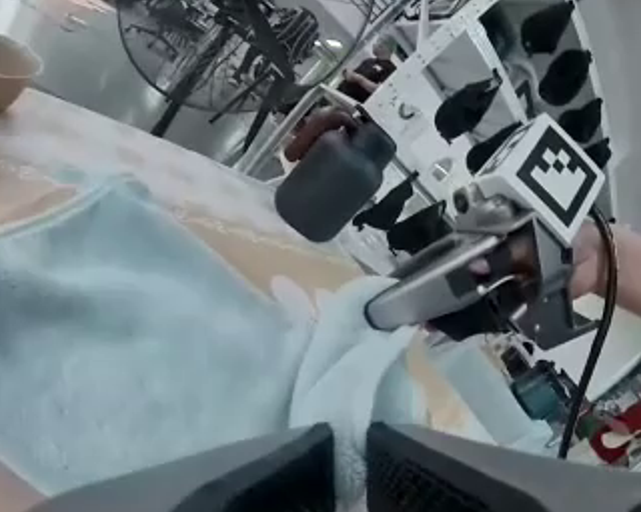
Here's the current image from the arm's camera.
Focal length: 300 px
1. Camera-to-surface at (415,177) range (inches)? Leave out the unit.
39.0
2. what is distance of the surface at (547,423) to the camera
I need it in inches. Leave out the unit.
48.4
3. Quick sanity check: the surface at (485,145) more than 49 inches out from the camera?
no
